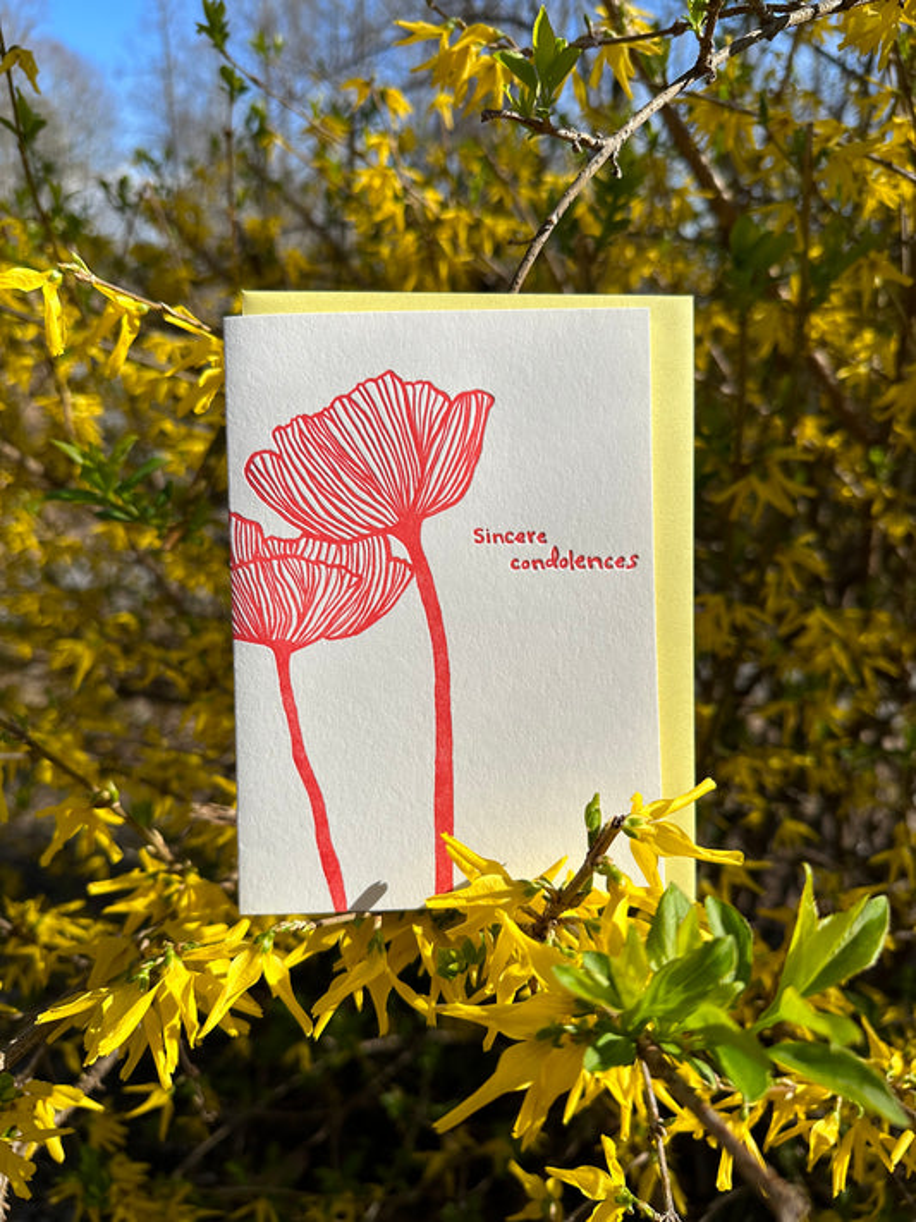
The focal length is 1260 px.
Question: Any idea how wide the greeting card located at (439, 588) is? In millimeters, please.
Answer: roughly 104 millimeters

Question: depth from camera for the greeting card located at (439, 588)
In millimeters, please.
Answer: roughly 308 millimeters

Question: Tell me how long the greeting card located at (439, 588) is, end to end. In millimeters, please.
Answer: roughly 147 millimeters

